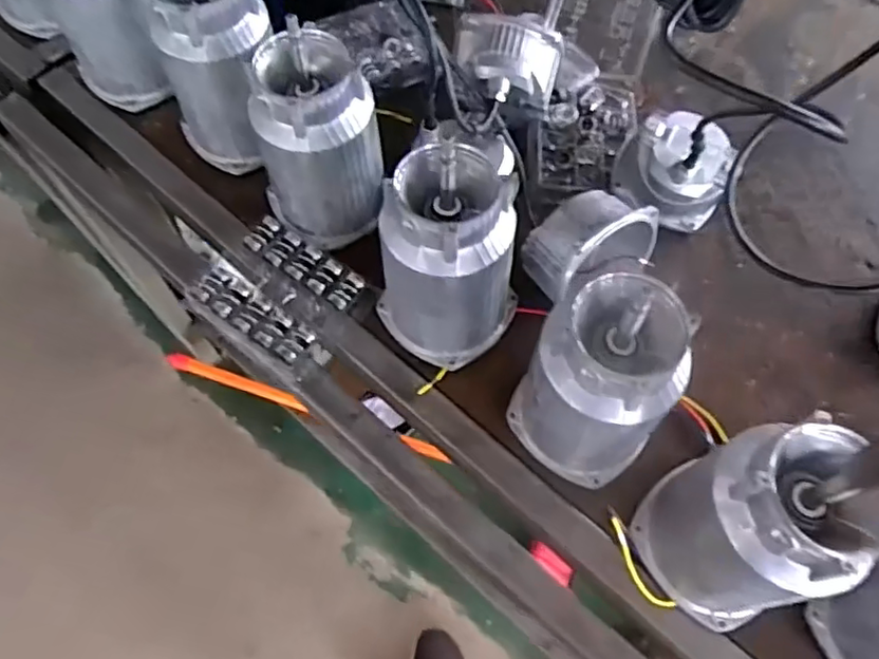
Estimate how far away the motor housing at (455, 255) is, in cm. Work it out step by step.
Endpoints: (449, 138), (444, 369)
Physical span ≈ 22.1 cm
Apparent span = √((449 - 444)² + (369 - 138)²) = 231 px
Focal length ≈ 650 px
Distance = focal length × physical span / apparent span = 650 × 22.1 / 231 = 62.2 cm
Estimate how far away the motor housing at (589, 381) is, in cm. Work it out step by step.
Endpoints: (667, 286), (537, 461)
Physical span ≈ 19.1 cm
Apparent span = √((667 - 537)² + (461 - 286)²) = 218 px
Distance = focal length × physical span / apparent span = 650 × 19.1 / 218 = 56.9 cm
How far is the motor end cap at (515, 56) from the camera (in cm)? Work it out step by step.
Endpoints: (454, 43), (558, 68)
Physical span ≈ 12.4 cm
Apparent span = √((558 - 454)² + (68 - 43)²) = 107 px
Distance = focal length × physical span / apparent span = 650 × 12.4 / 107 = 75.3 cm
